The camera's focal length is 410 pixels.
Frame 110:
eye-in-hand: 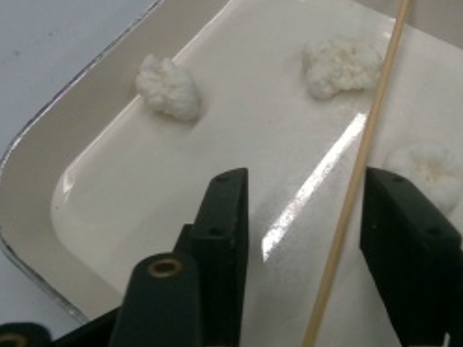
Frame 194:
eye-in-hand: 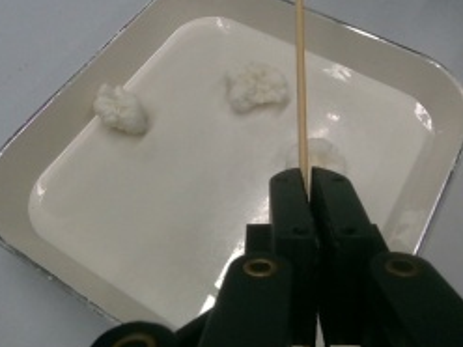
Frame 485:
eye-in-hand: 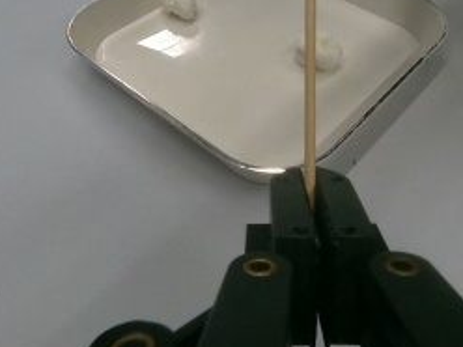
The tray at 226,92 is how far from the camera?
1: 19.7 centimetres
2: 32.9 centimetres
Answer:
1
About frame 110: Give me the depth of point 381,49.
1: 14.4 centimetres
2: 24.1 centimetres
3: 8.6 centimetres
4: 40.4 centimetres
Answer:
1
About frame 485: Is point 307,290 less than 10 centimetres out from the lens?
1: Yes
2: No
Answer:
1
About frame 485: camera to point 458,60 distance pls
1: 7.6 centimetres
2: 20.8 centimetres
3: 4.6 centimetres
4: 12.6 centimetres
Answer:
2
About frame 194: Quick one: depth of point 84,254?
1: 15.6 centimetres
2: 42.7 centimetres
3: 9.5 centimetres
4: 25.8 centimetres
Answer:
1
